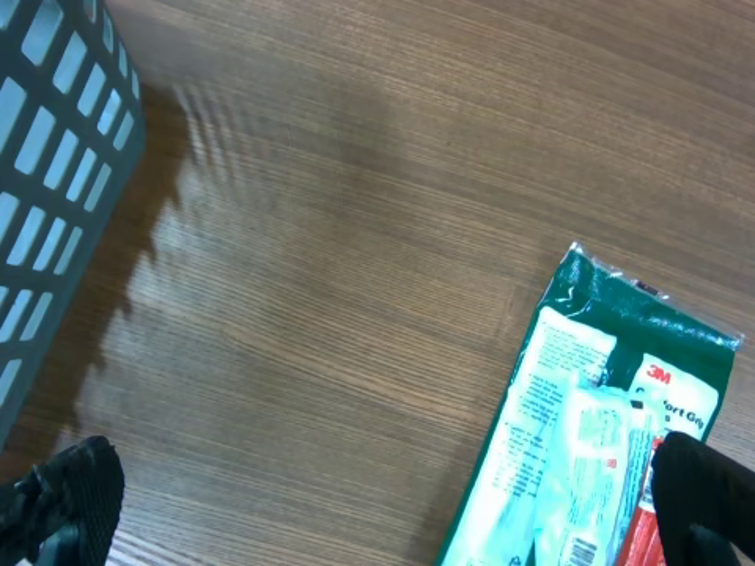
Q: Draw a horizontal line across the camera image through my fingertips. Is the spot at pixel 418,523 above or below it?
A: below
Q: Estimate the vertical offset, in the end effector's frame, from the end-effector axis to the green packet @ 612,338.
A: down 10.1 cm
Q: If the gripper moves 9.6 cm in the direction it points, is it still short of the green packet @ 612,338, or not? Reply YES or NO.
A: YES
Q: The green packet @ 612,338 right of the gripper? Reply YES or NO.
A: YES
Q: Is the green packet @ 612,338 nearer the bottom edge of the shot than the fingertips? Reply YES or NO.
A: NO
